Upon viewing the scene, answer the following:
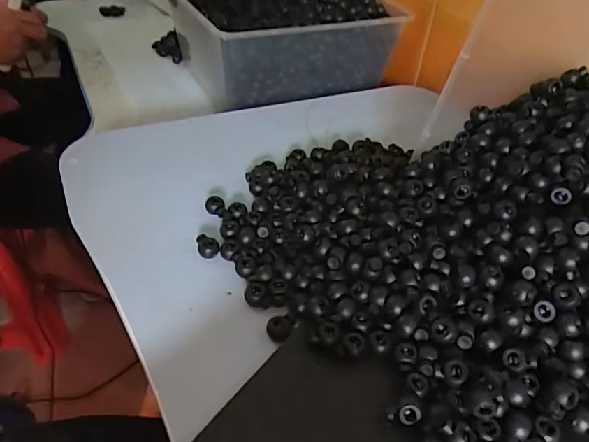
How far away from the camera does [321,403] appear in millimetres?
309

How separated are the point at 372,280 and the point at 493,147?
170 mm

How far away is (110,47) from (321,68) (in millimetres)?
424

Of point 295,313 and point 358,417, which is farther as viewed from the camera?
point 295,313

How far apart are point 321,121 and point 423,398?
1.202ft

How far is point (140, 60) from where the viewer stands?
790 millimetres

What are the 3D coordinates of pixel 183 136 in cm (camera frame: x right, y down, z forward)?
(-12.3, -9.3, 51.4)

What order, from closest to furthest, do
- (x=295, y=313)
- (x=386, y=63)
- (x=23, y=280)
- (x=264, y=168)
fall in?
(x=295, y=313) → (x=264, y=168) → (x=386, y=63) → (x=23, y=280)

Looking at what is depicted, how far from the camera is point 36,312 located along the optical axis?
3.114 feet

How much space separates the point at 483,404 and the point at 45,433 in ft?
0.844

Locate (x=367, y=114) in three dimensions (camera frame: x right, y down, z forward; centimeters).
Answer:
(9.3, -13.6, 59.5)

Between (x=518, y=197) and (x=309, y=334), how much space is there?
203 millimetres

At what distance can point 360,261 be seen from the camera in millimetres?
364

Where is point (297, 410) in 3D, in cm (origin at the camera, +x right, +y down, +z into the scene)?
(0.2, 12.2, 30.7)

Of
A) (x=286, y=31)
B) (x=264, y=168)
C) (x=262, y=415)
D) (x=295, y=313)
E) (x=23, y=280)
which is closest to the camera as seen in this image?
(x=262, y=415)

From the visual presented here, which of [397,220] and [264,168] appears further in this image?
[264,168]

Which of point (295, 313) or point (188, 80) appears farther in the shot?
point (188, 80)

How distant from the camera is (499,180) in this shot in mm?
393

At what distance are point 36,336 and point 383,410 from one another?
896mm

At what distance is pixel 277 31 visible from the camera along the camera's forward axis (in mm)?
548

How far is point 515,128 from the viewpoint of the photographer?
1.350ft

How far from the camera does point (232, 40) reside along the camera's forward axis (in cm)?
52.8

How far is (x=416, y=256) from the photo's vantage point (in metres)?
0.367
